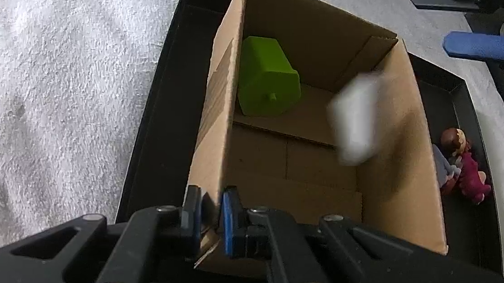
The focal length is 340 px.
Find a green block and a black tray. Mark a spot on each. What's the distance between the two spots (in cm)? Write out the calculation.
Green block: pixel (268, 86), depth ≈ 26.5 cm
Black tray: pixel (158, 169), depth ≈ 24.5 cm
Offset in the image plane ≈ 10.5 cm
Depth offset = 26.5 − 24.5 = 2.0 cm
Straight-line distance = √(offset in the image plane² + depth offset²) = √(10.5² + 2.0²) = 10.7 cm
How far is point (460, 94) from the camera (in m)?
0.39
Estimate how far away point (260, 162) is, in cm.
26.9
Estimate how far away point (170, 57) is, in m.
0.31
